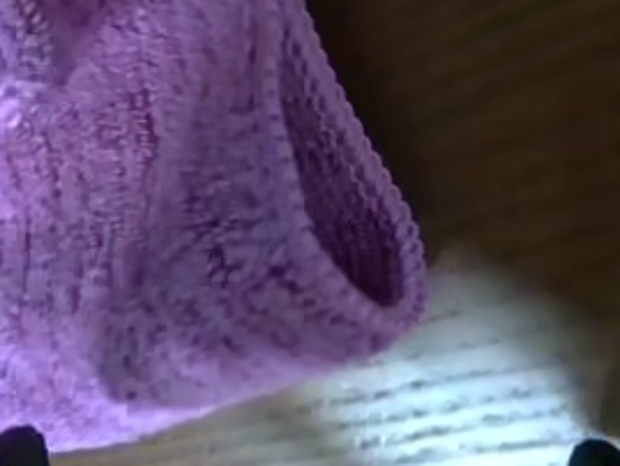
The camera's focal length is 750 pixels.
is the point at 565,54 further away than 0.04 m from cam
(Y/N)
Y.
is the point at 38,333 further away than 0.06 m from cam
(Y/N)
Y.
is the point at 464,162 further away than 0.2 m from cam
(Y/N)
N.
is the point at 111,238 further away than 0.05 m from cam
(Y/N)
Y.
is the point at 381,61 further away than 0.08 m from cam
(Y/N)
Y.
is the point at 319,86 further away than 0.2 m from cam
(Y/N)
N.
